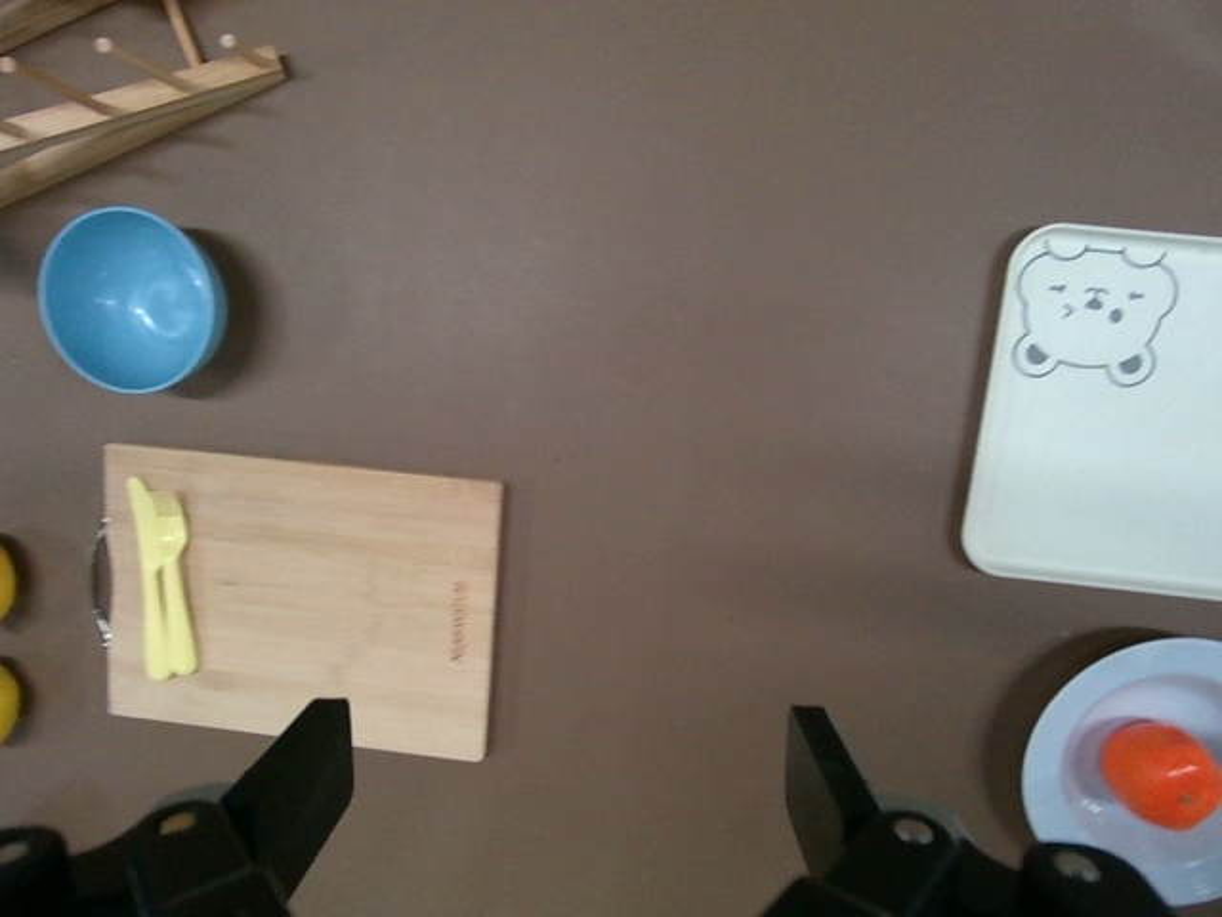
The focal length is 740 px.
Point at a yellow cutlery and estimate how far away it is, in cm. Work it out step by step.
Pixel: (178, 621)
Edge pixels: (167, 492), (185, 672)
Size in the image = sqrt((185 - 167)**2 + (672 - 492)**2) = 181 px
Physical size ~ 15.3 cm
Distance from the camera = focal length * physical size / size in the image = 740 * 15.3 / 181 = 62.6 cm
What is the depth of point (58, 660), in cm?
64.3
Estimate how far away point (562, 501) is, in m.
0.596
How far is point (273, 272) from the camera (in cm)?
58.6
